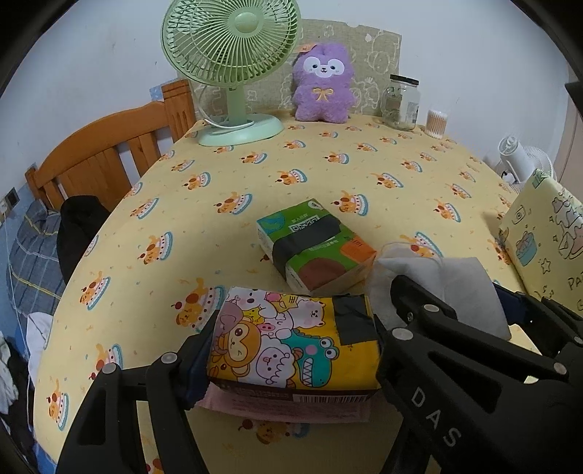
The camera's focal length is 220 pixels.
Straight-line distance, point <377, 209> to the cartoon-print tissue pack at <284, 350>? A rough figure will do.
approx. 7 inches
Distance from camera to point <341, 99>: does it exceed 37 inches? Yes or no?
no
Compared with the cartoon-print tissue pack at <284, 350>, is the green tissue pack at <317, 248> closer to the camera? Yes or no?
no
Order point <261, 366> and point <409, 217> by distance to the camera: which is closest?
point <261, 366>
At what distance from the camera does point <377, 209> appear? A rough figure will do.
approx. 8 inches
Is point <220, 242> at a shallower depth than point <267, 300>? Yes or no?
no
